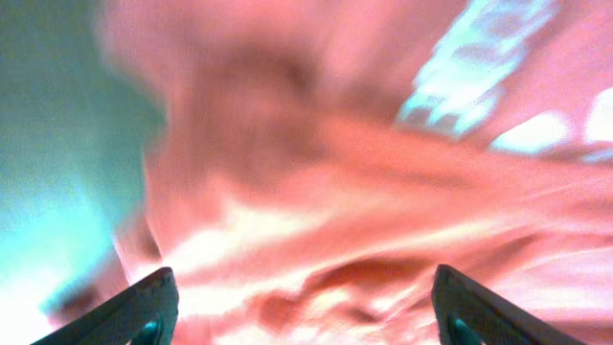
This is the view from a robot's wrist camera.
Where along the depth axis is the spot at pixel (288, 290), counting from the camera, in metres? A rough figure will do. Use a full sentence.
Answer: The spot at pixel (288, 290) is at a depth of 0.17 m.
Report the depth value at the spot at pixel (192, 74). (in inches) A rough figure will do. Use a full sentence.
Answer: Seen from the camera, the spot at pixel (192, 74) lies at a depth of 5 in.
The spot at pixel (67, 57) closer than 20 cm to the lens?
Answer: Yes.
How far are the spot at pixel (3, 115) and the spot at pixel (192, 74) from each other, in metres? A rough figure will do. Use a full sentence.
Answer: The direct distance between the spot at pixel (3, 115) and the spot at pixel (192, 74) works out to 0.08 m.
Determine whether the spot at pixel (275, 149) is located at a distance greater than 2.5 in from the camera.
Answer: Yes.
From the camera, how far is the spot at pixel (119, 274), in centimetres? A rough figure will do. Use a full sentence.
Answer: The range from the camera to the spot at pixel (119, 274) is 16 cm.
